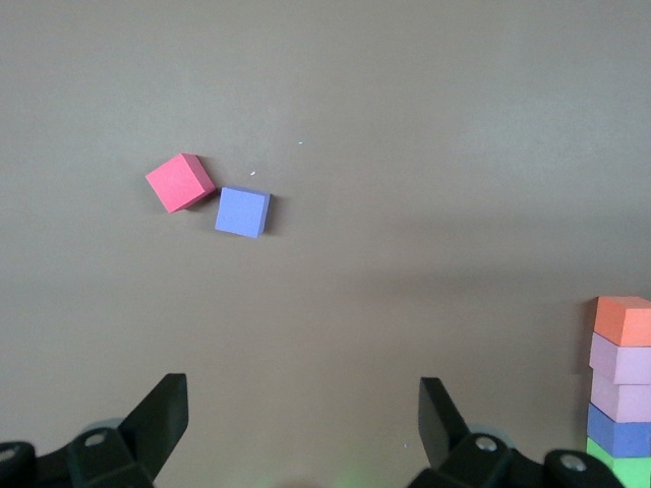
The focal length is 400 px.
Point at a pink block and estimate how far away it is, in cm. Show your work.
Location: (179, 182)
Edges: (158, 196), (202, 168)
Span in pixels = sqrt((202 - 158)^2 + (196 - 168)^2) = 52 px
True span: about 7.1 cm
Depth = focal length * true span / span in pixels = 400 * 7.1 / 52 = 54.6 cm
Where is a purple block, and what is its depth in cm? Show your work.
Location: (623, 365)
Edges: (615, 383), (625, 347)
Span in pixels = sqrt((625 - 615)^2 + (383 - 347)^2) = 37 px
True span: about 5.8 cm
Depth = focal length * true span / span in pixels = 400 * 5.8 / 37 = 62.7 cm
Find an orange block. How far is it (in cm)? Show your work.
Location: (623, 320)
Edges: (623, 297), (623, 346)
Span in pixels = 346 - 297 = 49 px
True span: about 7.6 cm
Depth = focal length * true span / span in pixels = 400 * 7.6 / 49 = 62.0 cm
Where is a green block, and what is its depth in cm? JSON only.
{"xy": [632, 470], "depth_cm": 60.9}
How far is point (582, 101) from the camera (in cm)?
57.1
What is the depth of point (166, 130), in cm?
57.4
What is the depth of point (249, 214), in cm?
53.7
